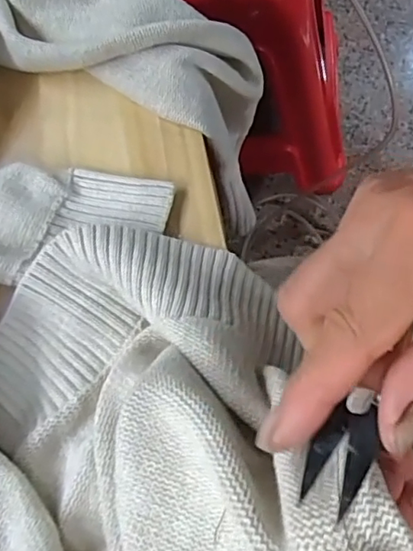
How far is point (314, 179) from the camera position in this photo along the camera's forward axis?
105.6cm

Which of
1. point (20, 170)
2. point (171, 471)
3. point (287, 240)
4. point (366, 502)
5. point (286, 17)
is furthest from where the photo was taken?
point (287, 240)

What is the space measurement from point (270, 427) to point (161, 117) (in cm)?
25.7

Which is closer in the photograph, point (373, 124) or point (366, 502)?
point (366, 502)

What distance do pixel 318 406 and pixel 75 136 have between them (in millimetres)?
293

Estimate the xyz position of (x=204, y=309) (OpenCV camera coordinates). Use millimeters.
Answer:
(1, 16, 313)

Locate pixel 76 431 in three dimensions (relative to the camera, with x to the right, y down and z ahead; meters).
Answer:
(-0.066, 0.078, 0.345)

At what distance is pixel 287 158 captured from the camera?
1000 mm

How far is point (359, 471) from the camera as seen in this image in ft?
0.62

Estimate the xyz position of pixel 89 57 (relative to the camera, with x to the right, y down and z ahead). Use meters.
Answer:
(-0.082, -0.151, 0.389)

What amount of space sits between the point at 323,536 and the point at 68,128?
1.041ft

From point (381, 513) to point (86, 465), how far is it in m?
0.17

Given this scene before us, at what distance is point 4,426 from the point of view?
0.36m

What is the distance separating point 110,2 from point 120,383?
0.873 ft

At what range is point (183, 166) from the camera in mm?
385

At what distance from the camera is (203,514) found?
25.9cm

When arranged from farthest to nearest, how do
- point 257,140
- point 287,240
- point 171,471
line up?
point 287,240 → point 257,140 → point 171,471

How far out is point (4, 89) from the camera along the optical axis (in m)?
0.43

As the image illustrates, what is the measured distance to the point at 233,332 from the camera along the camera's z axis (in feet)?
1.00

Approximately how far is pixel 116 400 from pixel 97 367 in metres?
0.04

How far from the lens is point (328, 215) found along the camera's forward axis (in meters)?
1.09

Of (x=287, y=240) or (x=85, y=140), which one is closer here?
(x=85, y=140)

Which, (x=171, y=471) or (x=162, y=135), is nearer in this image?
(x=171, y=471)
